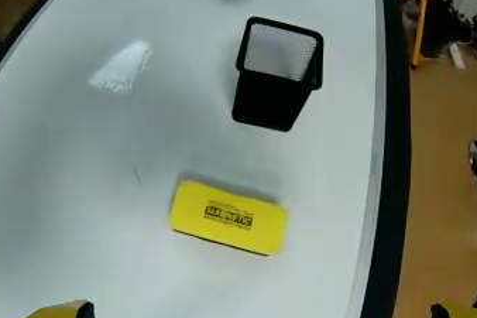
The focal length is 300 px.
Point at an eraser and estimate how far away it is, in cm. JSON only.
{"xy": [226, 216], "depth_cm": 27.7}
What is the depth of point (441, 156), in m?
1.38
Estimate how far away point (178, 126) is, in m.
0.33
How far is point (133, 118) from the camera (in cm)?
31.9
